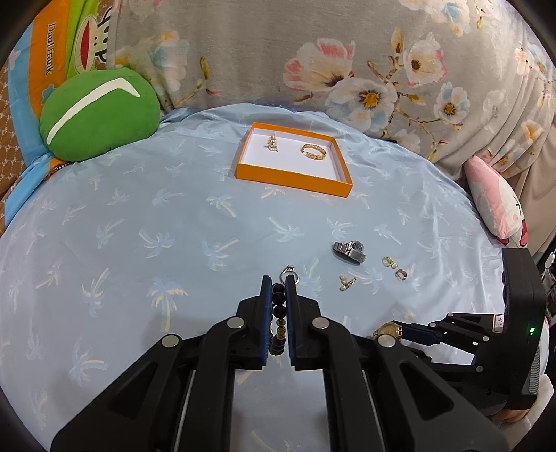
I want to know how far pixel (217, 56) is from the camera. Approximately 16.1 inches.
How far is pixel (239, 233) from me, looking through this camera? Approximately 10.3 inches.
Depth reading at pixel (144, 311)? Approximately 6.4 inches.
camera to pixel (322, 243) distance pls Approximately 10.9 inches.
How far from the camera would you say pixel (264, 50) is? Approximately 16.0 inches.
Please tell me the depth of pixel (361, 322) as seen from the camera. Approximately 7.8 inches.
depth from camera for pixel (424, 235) Approximately 13.4 inches.
